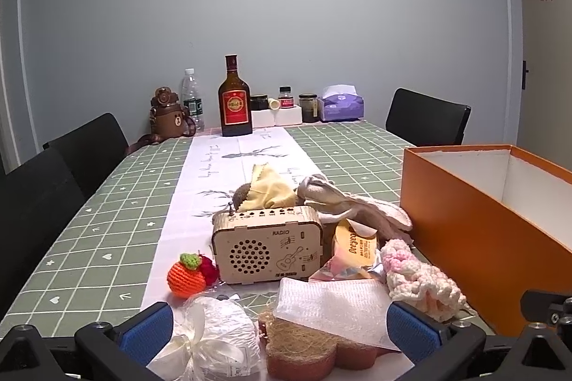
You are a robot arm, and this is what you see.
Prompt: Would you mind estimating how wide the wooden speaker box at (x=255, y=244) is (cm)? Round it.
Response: Approximately 8 centimetres

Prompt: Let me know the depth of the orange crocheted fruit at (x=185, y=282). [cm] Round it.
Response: Approximately 35 centimetres

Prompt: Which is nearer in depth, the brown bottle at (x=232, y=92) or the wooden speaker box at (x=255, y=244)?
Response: The wooden speaker box

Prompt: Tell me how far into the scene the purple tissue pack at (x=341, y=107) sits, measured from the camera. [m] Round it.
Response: Approximately 1.15 metres

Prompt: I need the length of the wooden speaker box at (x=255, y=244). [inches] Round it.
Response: Approximately 4 inches

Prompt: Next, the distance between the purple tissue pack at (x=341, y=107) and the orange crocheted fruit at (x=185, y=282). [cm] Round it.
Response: Approximately 98 centimetres

